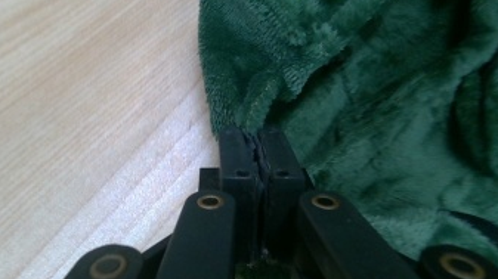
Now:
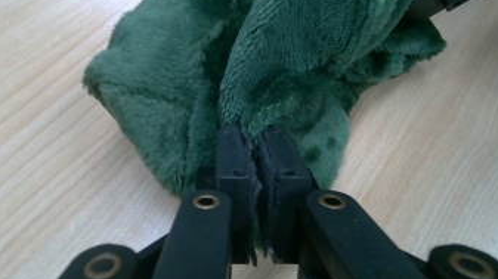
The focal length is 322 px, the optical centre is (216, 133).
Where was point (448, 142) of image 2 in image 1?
out of view
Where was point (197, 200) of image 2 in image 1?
on the gripper
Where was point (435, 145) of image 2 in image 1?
out of view
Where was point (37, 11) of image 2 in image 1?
[105, 57]
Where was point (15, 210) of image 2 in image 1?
out of view
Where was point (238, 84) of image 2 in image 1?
moved
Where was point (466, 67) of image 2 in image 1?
out of view
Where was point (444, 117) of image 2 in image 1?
out of view
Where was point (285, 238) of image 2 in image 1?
on the gripper
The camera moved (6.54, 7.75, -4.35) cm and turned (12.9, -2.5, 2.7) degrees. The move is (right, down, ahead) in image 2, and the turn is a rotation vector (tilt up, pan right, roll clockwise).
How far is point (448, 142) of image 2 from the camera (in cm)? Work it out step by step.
Match in image 1: out of view, so can't triangulate
Depth ~ 15.6 cm
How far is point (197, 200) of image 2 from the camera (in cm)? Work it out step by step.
Match in image 1: it moves with the camera, so can't triangulate
Depth ~ 7.2 cm
